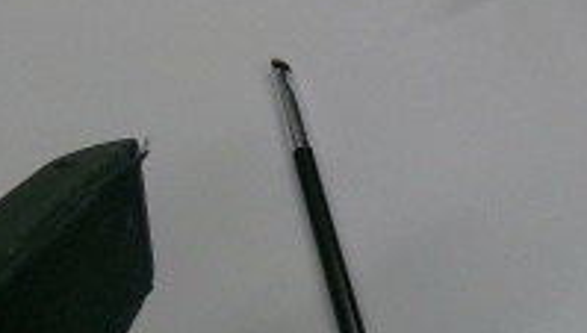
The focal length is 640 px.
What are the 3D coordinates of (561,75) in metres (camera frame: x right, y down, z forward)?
(0.111, -0.038, 0.250)

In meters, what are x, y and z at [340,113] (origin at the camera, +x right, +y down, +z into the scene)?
(0.019, -0.021, 0.246)

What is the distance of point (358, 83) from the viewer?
254 millimetres

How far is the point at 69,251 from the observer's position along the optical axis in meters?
0.074

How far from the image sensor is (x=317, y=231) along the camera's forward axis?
0.695 ft

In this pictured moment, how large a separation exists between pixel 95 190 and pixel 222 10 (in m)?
0.220

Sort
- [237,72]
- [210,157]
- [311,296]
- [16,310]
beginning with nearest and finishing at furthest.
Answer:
[16,310] → [311,296] → [210,157] → [237,72]

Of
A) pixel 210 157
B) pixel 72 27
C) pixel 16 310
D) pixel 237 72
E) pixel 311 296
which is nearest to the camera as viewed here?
pixel 16 310

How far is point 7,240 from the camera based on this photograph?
0.069m

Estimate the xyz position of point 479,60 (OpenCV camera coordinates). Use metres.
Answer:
(0.078, -0.044, 0.259)

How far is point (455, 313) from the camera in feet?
0.636

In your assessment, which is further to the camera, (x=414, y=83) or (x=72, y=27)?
(x=72, y=27)

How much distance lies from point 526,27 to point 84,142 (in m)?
0.187

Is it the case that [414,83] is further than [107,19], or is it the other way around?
[107,19]

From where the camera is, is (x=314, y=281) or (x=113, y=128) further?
(x=113, y=128)

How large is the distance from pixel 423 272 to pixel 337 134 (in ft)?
0.209

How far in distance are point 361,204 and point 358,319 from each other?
0.043 meters

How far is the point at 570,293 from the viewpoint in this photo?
0.194 metres

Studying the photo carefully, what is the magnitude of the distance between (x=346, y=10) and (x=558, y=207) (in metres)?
0.128

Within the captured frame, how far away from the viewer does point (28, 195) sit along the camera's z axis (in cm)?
7.7

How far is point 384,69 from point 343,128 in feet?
0.118

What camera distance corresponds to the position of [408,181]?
225mm

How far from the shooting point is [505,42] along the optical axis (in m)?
0.264
